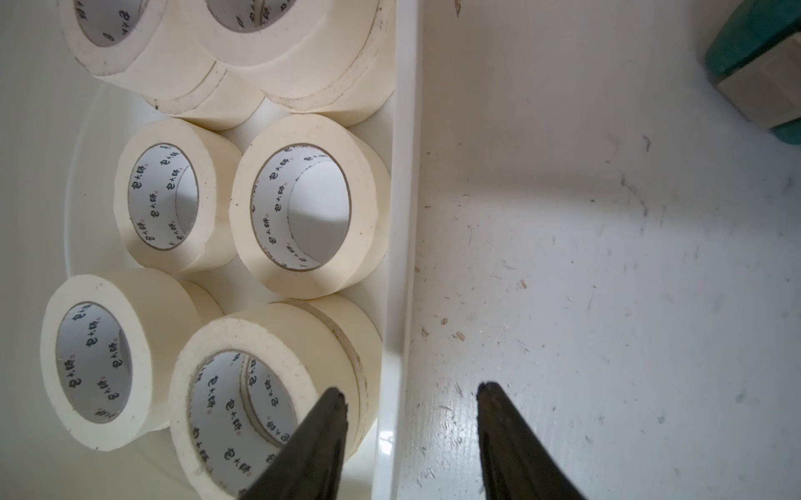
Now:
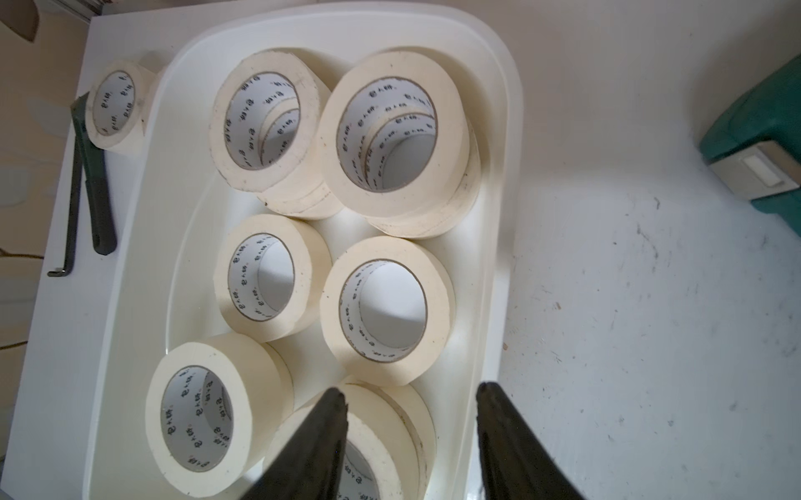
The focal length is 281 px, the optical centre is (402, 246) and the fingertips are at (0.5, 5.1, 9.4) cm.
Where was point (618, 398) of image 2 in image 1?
[597, 393]
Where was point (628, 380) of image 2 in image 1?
[609, 370]
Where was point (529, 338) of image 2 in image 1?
[490, 326]
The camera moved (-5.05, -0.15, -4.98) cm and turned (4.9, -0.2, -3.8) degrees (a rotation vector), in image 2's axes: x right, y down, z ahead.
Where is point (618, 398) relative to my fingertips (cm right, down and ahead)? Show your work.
In image 1: (597, 393)
Lens distortion: small
With the camera's turn undone = (597, 393) rotated by (-4.9, 0.2, 3.8) degrees = (597, 439)
Parallax in y = 439 - 398 = 41 px
Pixels from centre = 439 - 246 = 193 px
Depth = (focal length * move down - pixels from centre * move ahead) / parallax = (281 * (-0.15) - 193 * (-4.98)) / 41 = (-42.15 - (-961.14)) / 41 = 918.99 / 41 = 22.4 cm
Right of the camera ≈ 17.2 cm
Down from the camera ≈ 11.3 cm
Offset = (right, down, depth) - fingertips = (17.2, 11.3, 22.4) - (0.5, 5.1, 9.4) = (16.7, 6.2, 13.0) cm
Would the fingertips close on that exact spot? no
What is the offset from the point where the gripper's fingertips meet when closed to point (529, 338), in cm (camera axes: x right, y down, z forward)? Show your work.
In image 1: (490, 326)
Lens distortion: small
With the camera's turn undone = (490, 326) rotated by (-4.9, 0.2, 3.8) degrees = (487, 359)
Parallax in x = 487 - 529 = -42 px
Pixels from centre = 487 - 402 = 85 px
Depth = (focal length * move right - pixels from centre * move ahead) / parallax = (281 * (-5.05) - 85 * (-4.98)) / (-42) = (-1419.05 - (-423.3)) / (-42) = -995.75 / (-42) = 23.7 cm
Right of the camera ≈ 10.7 cm
Down from the camera ≈ 7.3 cm
Offset = (right, down, depth) - fingertips = (10.7, 7.3, 23.7) - (0.5, 5.1, 9.4) = (10.2, 2.2, 14.3) cm
Would the fingertips close on that exact spot? no
